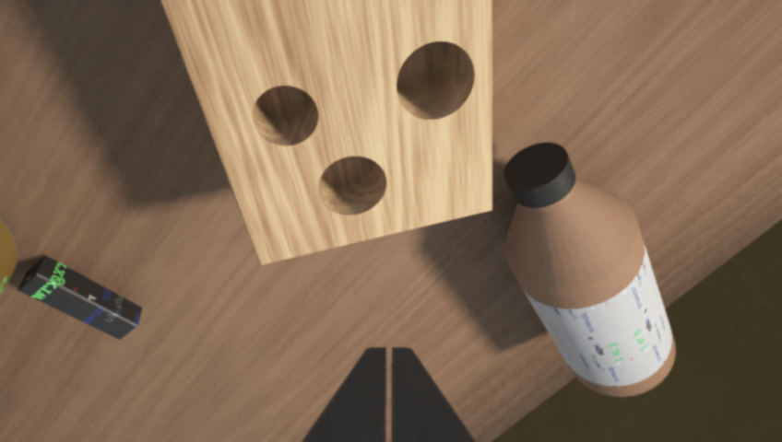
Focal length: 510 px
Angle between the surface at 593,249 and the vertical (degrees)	58
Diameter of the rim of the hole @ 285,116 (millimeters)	21
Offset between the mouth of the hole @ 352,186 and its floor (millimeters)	23
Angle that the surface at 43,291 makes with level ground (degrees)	0
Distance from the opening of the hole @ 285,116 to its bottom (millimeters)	23
